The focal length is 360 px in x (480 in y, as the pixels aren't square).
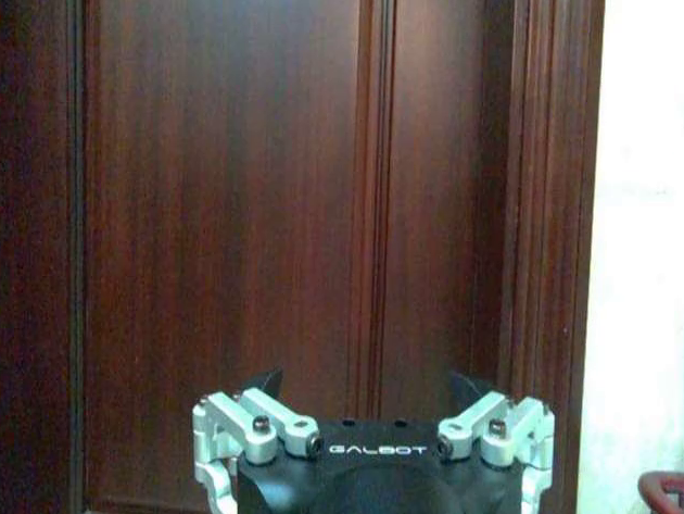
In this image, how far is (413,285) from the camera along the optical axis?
45.5 centimetres

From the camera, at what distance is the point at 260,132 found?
1.541 feet

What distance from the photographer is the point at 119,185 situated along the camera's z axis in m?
0.485

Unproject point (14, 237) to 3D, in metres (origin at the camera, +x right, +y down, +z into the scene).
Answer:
(-0.446, -0.020, 0.491)

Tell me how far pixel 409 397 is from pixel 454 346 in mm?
76

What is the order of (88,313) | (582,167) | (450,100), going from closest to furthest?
(582,167)
(450,100)
(88,313)

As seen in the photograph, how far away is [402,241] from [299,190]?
0.144 meters

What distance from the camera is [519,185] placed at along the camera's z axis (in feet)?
1.157

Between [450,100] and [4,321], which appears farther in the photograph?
[4,321]

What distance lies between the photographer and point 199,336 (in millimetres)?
483

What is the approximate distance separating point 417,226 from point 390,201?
0.043 meters

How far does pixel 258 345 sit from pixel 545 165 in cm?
37.3

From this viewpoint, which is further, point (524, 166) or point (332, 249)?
point (332, 249)

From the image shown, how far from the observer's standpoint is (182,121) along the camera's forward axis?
1.567ft

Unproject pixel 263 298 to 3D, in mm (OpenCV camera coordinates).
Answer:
(-104, 42, 474)

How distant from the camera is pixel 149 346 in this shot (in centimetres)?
48.8

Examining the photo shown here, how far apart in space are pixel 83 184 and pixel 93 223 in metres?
0.042

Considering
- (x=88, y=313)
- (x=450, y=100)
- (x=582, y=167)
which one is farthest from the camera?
(x=88, y=313)

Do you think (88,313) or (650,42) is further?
(88,313)

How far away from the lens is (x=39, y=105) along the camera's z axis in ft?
1.597

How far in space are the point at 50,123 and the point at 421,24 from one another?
505 mm

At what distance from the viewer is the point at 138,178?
0.483 m

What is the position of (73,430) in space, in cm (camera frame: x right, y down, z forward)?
(-37.8, 18.3, 50.0)
